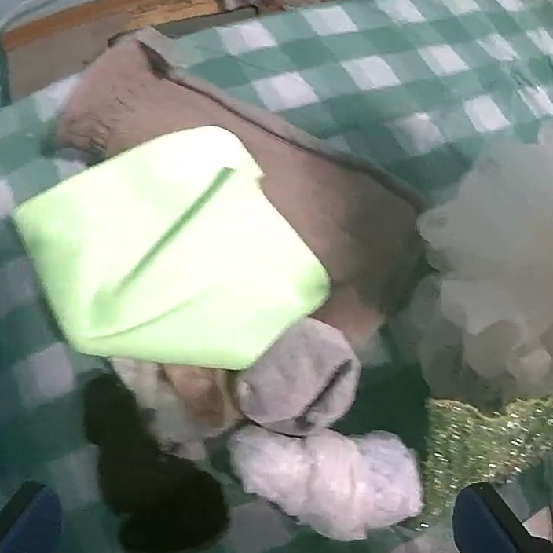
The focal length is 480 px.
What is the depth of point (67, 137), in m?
0.227
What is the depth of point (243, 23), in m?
0.297
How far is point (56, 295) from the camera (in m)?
0.211
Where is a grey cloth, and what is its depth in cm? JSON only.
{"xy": [303, 382], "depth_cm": 20.5}
